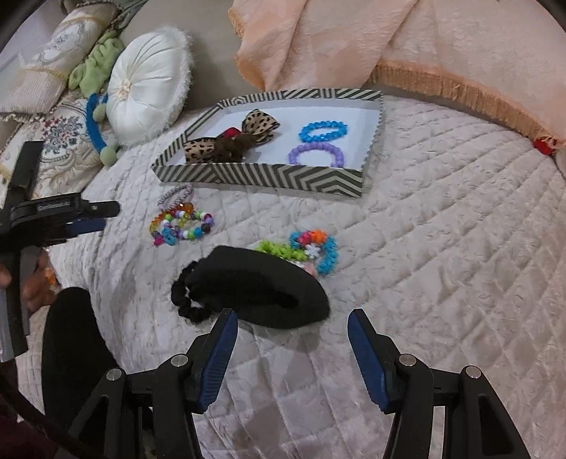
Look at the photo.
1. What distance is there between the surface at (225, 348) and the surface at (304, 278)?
about 2.9 inches
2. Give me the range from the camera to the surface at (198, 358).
about 2.9 inches
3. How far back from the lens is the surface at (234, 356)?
about 6.2 inches
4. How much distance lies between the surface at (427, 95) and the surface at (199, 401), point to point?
about 19.8 inches
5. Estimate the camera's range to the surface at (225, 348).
about 3.6 inches
